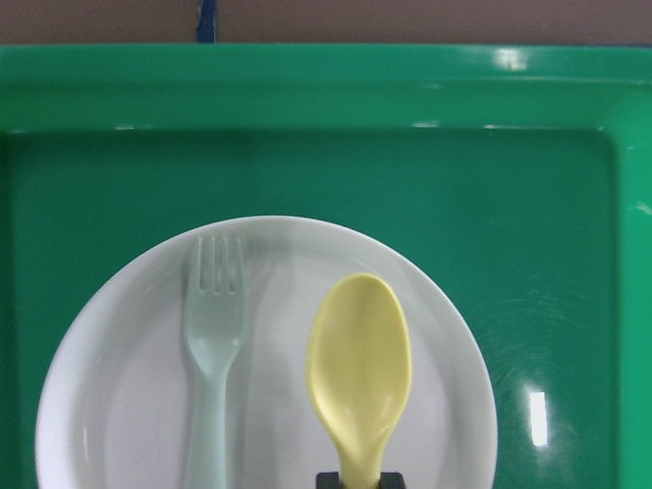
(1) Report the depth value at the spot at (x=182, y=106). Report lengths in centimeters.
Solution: That's 18.5 centimeters.
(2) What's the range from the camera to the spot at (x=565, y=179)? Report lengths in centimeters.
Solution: I'd say 21.7 centimeters.
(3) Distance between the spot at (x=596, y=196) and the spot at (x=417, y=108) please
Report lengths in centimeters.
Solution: It comes to 9.6 centimeters.
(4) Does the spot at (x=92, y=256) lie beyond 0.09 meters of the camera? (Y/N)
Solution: Y.
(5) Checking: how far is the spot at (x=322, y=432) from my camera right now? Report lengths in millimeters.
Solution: 203 millimeters from the camera.
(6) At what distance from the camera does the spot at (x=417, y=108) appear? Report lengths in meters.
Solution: 0.196 meters or so.
